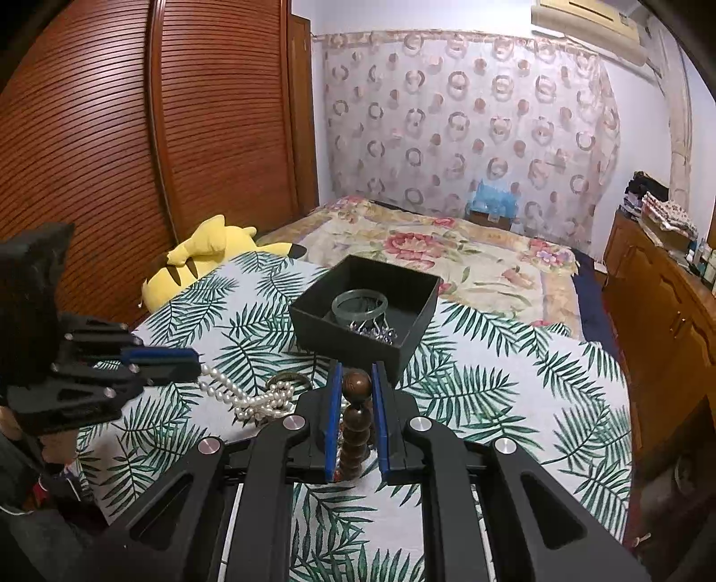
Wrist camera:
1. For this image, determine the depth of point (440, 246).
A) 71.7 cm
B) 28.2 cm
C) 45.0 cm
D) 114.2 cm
D
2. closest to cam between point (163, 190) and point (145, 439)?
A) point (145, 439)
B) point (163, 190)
A
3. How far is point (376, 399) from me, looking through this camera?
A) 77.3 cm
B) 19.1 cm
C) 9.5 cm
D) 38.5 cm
C
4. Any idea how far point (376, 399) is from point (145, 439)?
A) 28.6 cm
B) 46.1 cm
A
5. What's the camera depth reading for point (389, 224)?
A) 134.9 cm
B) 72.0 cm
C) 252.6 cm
A
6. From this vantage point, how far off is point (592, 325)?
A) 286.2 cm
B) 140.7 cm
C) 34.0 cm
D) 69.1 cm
D
